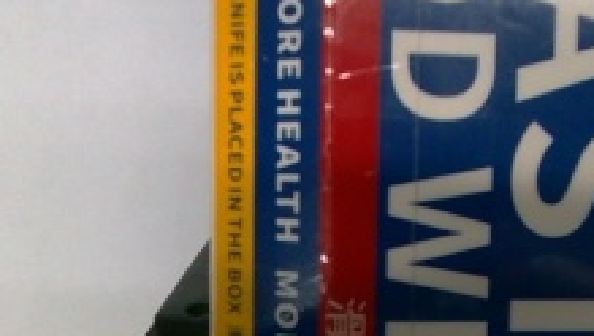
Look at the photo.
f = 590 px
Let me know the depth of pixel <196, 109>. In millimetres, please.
113 mm
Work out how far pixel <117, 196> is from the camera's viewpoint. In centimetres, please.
11.6 cm
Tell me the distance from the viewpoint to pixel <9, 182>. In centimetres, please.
11.9 cm
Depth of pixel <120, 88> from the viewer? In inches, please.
4.6 in
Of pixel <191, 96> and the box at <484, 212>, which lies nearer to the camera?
the box at <484, 212>
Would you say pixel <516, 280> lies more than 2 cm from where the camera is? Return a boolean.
true
